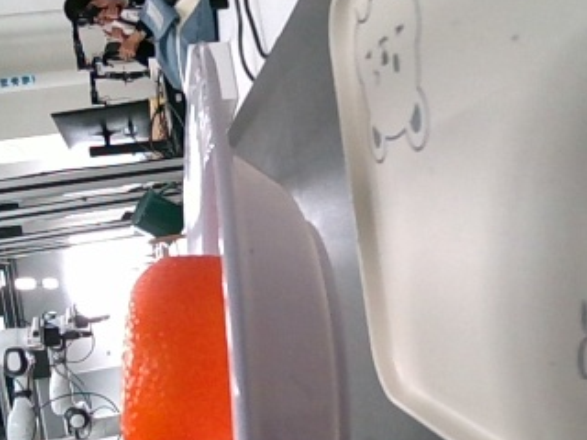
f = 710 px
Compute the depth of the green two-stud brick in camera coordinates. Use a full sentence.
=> I can't see the green two-stud brick here.
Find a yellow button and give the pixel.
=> This photo doesn't show any yellow button.
please estimate depth for the plate located at (233, 255)
Use a full sentence.
=> The camera is separated from the plate located at (233, 255) by 16.3 cm.
